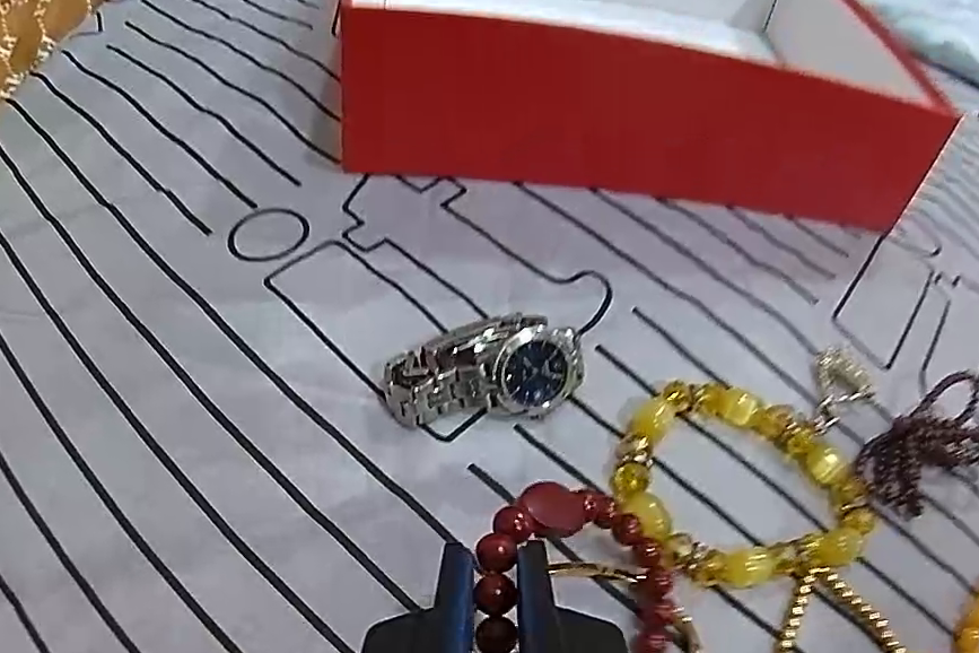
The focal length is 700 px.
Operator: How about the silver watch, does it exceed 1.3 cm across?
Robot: yes
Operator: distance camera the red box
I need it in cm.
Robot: That's 18.9 cm.
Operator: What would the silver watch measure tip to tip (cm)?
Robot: Estimated 5.4 cm.
